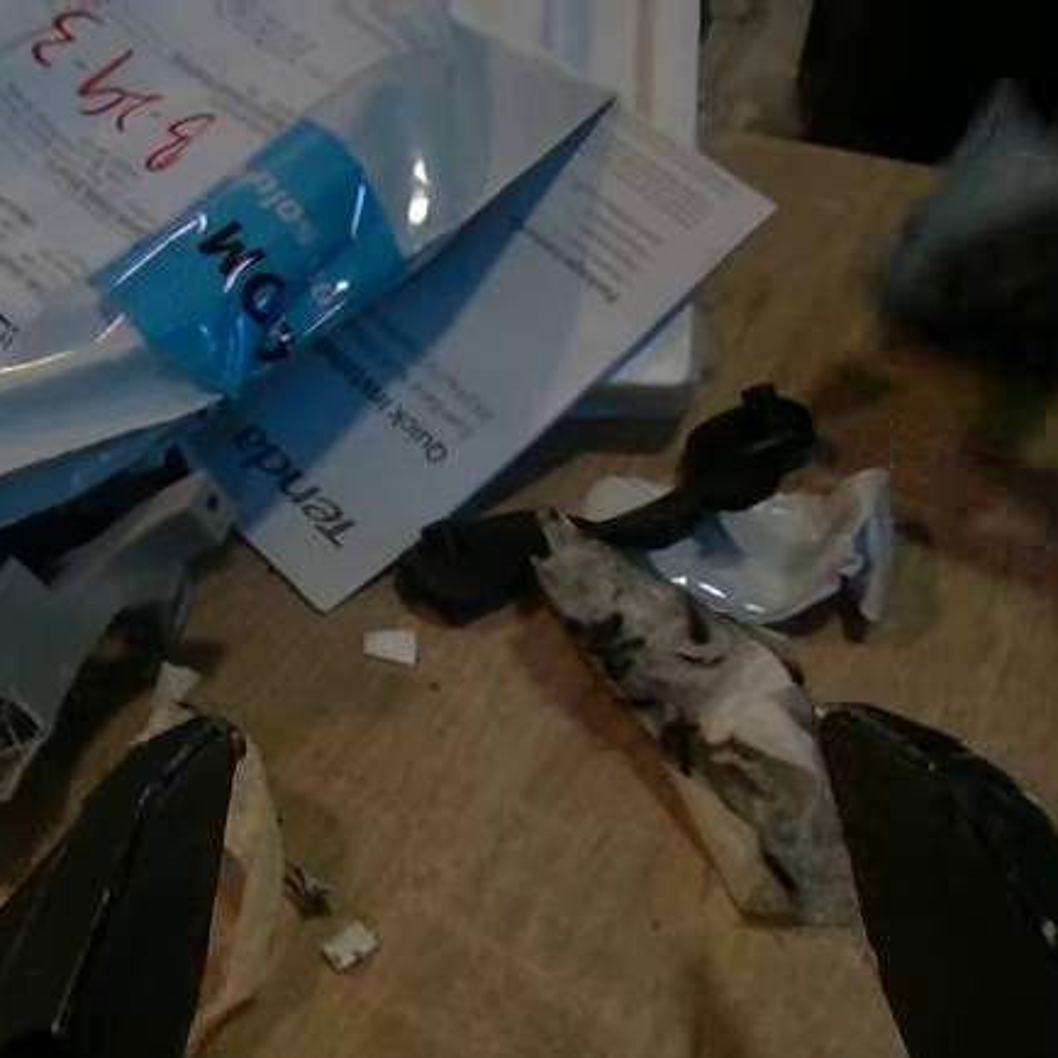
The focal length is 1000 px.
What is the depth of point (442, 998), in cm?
14.8
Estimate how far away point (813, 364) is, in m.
0.25
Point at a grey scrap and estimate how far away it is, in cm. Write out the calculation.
Location: (705, 683)
Opposite edges: (664, 747), (784, 651)
Apparent span = √((784 - 664)² + (747 - 651)²) = 154 px
True span ≈ 2.5 cm
Depth = focal length · true span / apparent span = 1000 · 2.5 / 154 = 16.2 cm
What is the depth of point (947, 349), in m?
0.26
